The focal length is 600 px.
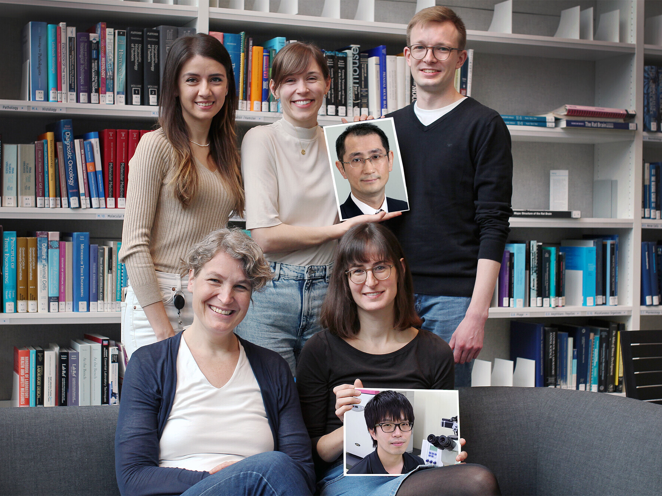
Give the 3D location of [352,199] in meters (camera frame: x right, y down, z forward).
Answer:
(0.06, -0.15, 1.82)

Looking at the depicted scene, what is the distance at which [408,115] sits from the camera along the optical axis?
190 cm

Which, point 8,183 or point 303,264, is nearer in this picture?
point 303,264

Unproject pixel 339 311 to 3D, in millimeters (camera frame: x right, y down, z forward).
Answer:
(24, 172, 1640)

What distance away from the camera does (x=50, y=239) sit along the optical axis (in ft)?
7.95

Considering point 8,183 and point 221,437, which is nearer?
point 221,437

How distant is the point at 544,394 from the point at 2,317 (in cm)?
201

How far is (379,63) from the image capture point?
2730 mm

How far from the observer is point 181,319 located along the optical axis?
1.70 meters

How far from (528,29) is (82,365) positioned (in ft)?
9.38

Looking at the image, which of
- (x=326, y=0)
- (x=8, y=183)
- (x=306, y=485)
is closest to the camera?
(x=306, y=485)

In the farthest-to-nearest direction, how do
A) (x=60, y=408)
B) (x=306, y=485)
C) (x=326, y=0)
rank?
(x=326, y=0), (x=60, y=408), (x=306, y=485)

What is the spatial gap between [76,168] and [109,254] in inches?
14.8

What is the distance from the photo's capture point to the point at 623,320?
124 inches

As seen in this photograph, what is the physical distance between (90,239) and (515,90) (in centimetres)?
236

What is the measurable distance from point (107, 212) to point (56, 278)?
0.34 meters

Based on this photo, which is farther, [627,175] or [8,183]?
[627,175]

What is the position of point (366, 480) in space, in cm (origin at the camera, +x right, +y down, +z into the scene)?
(9, 56, 146)

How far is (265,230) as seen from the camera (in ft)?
5.55

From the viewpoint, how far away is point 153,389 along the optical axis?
1.42 meters

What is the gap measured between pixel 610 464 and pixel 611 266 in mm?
1655

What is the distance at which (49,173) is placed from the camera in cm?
241

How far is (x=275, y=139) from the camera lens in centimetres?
178
